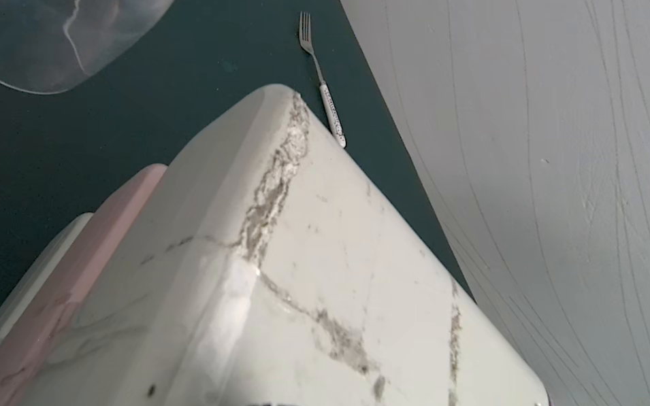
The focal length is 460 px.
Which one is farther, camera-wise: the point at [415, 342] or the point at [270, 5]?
the point at [270, 5]

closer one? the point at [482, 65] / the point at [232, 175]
the point at [232, 175]

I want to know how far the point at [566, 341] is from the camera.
about 0.690 m

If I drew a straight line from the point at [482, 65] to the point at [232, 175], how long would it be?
about 0.613 m

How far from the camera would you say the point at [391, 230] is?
about 0.163 m

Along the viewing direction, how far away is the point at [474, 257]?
about 0.724 m

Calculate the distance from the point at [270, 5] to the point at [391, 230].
about 0.449 m

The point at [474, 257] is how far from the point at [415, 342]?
about 0.603 m

